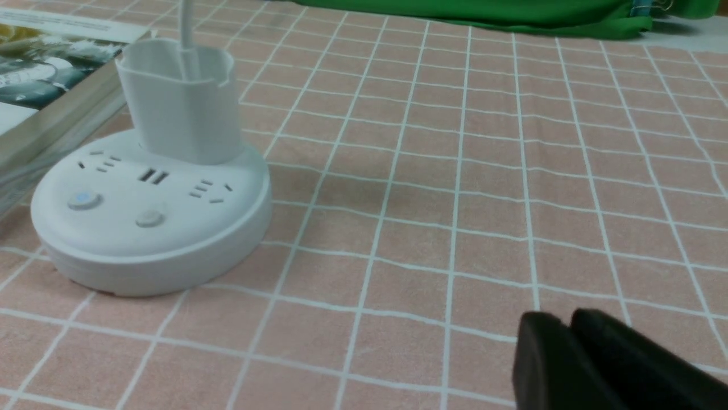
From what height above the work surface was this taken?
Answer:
roughly 0.227 m
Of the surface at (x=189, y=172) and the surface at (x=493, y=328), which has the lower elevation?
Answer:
the surface at (x=493, y=328)
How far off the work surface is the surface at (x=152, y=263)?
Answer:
roughly 0.025 m
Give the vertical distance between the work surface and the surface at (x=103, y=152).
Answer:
roughly 0.032 m
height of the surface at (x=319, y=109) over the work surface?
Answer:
roughly 0.000 m
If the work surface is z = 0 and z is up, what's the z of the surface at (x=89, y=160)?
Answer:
roughly 0.032 m
